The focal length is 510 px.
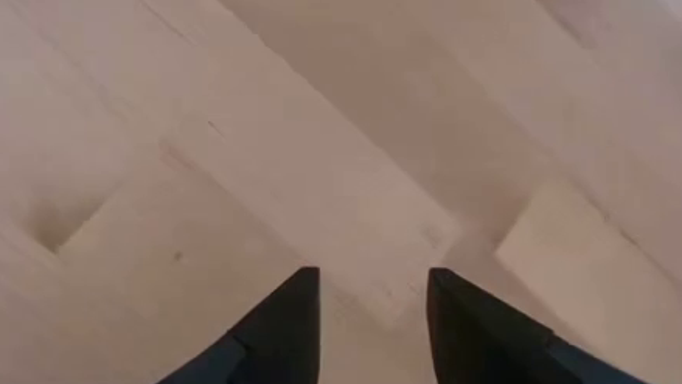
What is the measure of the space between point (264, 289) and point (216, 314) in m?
0.017

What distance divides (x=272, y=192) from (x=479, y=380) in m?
0.104

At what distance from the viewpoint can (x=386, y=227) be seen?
0.583ft

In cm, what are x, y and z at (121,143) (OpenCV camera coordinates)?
(-6.8, -1.5, 15.6)

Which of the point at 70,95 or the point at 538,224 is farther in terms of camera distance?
the point at 538,224

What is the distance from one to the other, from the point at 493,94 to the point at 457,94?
15 mm

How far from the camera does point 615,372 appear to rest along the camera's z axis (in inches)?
2.50

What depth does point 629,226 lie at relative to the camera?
0.678 ft

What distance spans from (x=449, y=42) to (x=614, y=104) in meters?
0.078

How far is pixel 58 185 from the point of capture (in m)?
0.149

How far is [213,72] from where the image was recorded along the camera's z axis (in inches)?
6.52

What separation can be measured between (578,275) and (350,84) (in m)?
0.116

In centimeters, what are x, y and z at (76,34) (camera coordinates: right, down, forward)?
(-8.2, -4.9, 15.5)

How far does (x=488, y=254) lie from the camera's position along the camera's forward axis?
0.188 meters

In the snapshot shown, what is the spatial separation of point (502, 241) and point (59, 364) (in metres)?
0.154

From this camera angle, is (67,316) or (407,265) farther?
(407,265)

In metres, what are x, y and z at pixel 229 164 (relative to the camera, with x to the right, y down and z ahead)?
(-0.037, -0.009, 0.164)

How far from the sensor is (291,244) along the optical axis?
16.8 centimetres

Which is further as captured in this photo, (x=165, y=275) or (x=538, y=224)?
(x=538, y=224)

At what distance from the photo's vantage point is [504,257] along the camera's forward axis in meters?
0.189

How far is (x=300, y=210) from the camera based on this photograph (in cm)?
17.0
